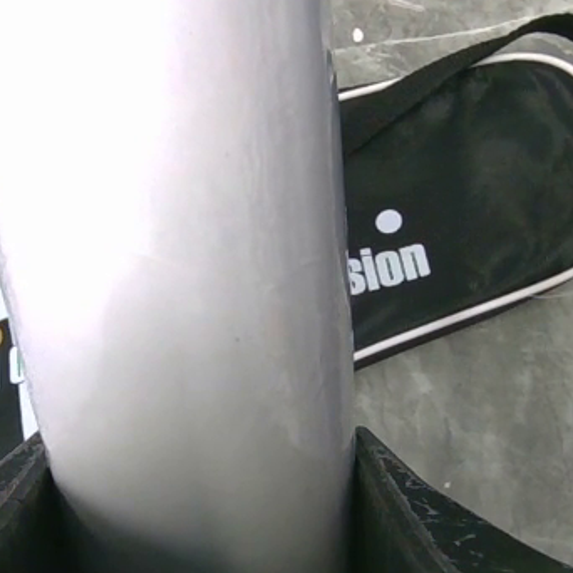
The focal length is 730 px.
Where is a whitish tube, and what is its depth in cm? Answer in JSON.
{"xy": [138, 64], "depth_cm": 7.8}
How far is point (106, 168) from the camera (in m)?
0.082
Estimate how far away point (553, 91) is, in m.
0.289
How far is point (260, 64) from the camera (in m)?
0.082
